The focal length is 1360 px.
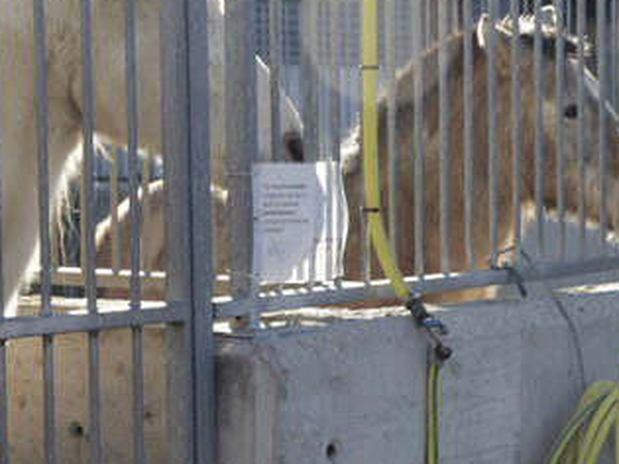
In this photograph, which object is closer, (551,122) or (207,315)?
(207,315)

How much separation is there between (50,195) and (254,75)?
50 centimetres

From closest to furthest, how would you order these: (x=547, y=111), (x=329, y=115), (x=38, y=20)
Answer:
1. (x=38, y=20)
2. (x=329, y=115)
3. (x=547, y=111)

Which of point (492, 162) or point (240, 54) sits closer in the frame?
point (240, 54)

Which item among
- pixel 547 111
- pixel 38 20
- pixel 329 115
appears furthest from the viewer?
pixel 547 111

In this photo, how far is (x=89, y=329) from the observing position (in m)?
2.73

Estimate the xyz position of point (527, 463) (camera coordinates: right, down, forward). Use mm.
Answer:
(553, 588, 3410)

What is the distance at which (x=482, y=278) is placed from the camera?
11.6 ft

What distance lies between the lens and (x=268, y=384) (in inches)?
111

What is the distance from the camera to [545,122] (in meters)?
4.33

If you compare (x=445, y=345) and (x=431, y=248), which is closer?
(x=445, y=345)

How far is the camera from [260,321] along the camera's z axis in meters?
3.10

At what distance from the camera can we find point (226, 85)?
2.95 m

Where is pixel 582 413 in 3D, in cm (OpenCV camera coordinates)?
(69, 46, 339)

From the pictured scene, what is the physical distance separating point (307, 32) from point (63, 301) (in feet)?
3.23

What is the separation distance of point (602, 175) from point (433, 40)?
1.31m

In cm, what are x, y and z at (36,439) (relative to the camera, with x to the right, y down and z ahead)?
(-66, 50, 339)

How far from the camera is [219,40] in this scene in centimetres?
308

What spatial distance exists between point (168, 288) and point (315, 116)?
546 millimetres

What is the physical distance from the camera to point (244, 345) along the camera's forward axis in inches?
114

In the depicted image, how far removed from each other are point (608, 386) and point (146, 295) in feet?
5.38

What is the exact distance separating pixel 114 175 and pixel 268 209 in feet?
3.52

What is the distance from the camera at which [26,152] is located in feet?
10.0
